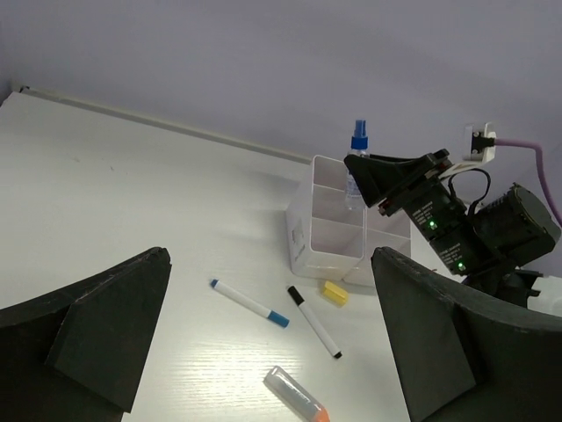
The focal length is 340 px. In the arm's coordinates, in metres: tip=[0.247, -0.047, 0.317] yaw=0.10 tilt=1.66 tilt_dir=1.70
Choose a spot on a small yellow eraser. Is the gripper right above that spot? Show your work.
Small yellow eraser: at (332, 292)
Where the gripper would land: below the picture
Offset right in the picture ~ 0.206 m
Offset up in the picture ~ 0.199 m
Picture right, in the arm's axes = (cos(yaw), sin(yaw)) = (cos(0.10), sin(0.10)) = (0.995, 0.100)
Picture up, in the arm's axes = (-sin(yaw), cos(yaw)) = (-0.100, 0.995)
Move = offset right * picture right + offset up * picture up = 0.206 * (0.995, 0.100) + 0.199 * (-0.100, 0.995) = (0.185, 0.219) m
New position = tip + move = (0.247, -0.047) + (0.185, 0.219) = (0.432, 0.172) m
Distance to move = sqrt(0.185**2 + 0.219**2) = 0.287 m
Lined up (within 0.02 m)? 0.287 >= 0.02, so no
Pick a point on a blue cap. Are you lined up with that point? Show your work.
Blue cap: at (360, 141)
Where the gripper would land: below the picture
Offset right in the picture ~ 0.155 m
Offset up in the picture ~ 0.302 m
Picture right, in the arm's axes = (cos(yaw), sin(yaw)) = (cos(0.10), sin(0.10)) = (0.995, 0.100)
Picture up, in the arm's axes = (-sin(yaw), cos(yaw)) = (-0.100, 0.995)
Move = offset right * picture right + offset up * picture up = 0.155 * (0.995, 0.100) + 0.302 * (-0.100, 0.995) = (0.124, 0.316) m
New position = tip + move = (0.247, -0.047) + (0.124, 0.316) = (0.371, 0.269) m
Distance to move = sqrt(0.124**2 + 0.316**2) = 0.339 m
Lined up (within 0.02 m)? 0.339 >= 0.02, so no
